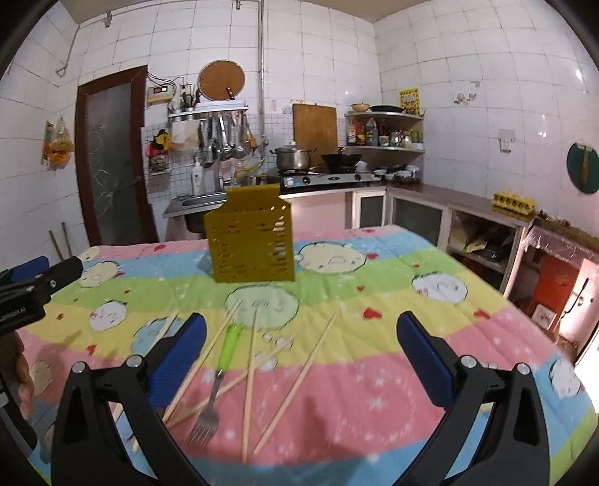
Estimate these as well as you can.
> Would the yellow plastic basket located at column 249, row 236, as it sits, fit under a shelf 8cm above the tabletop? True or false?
false
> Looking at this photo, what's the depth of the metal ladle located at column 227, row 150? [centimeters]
148.7cm
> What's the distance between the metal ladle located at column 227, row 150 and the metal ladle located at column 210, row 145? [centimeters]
24.7cm
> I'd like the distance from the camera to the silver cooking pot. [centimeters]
144.2cm
